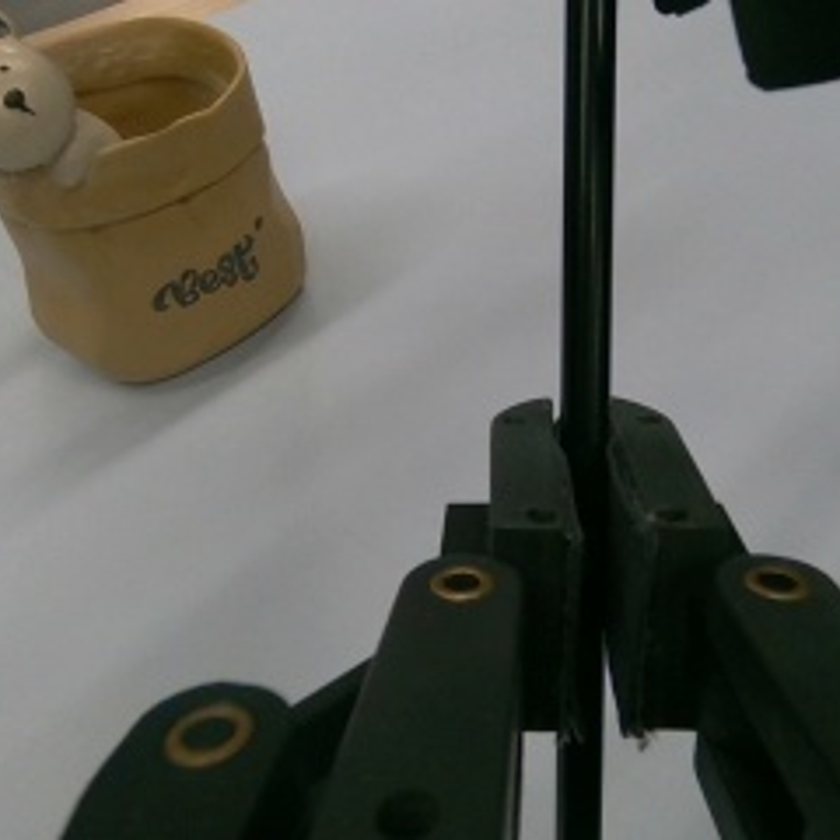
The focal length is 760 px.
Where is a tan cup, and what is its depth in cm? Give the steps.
Location: (159, 250)
Endpoints: (17, 252), (260, 144)
Apparent size = √((260 − 17)² + (252 − 144)²) = 266 px
Real size ≈ 7.1 cm
Distance = focal length × real size ÷ apparent size = 760 × 7.1 ÷ 266 = 20.3 cm
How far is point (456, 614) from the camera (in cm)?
6.4
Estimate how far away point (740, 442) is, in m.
0.22
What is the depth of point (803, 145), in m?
0.31
